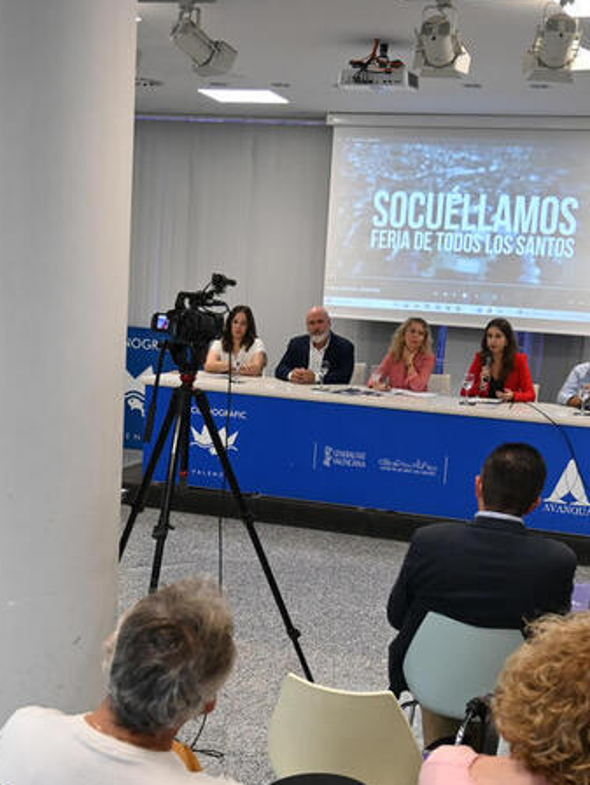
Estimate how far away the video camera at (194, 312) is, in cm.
397.5
